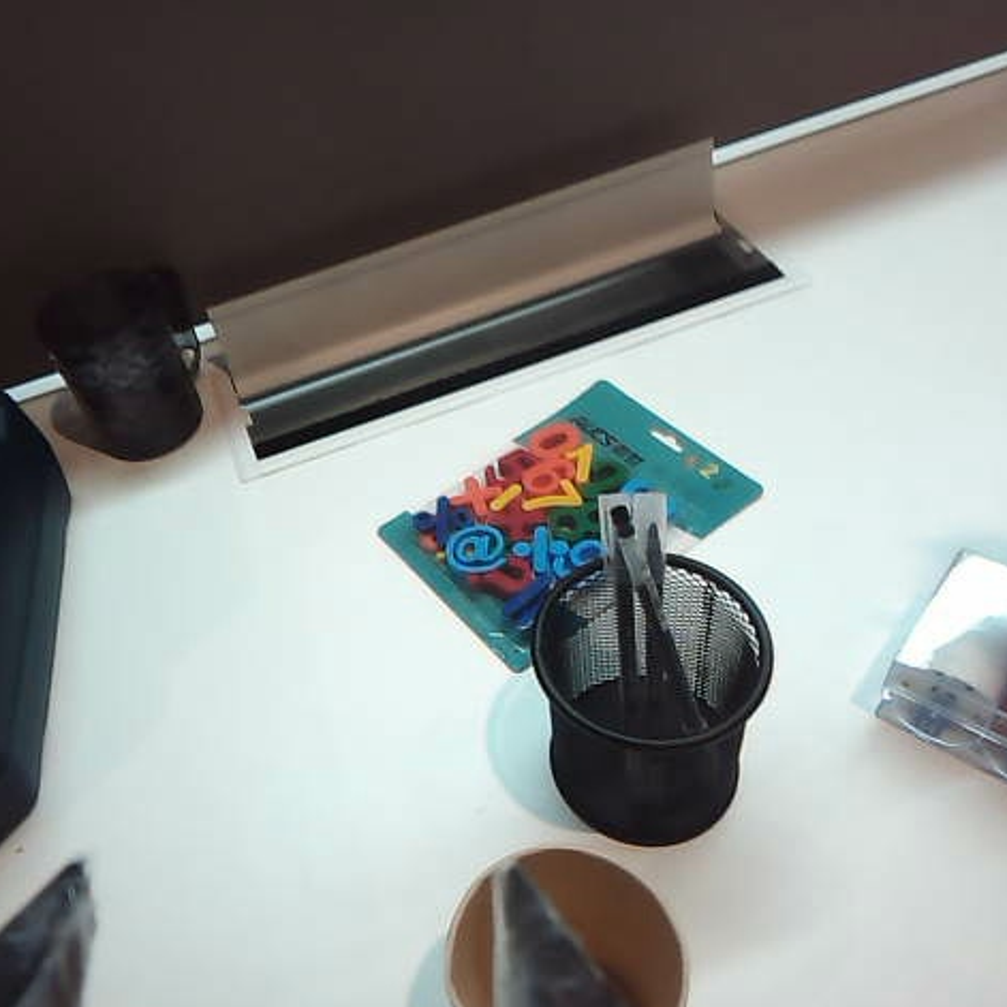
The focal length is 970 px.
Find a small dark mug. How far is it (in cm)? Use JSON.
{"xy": [122, 360], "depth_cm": 59.5}
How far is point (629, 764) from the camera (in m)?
0.375
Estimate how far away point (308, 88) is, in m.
0.592
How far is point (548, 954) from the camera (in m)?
0.083
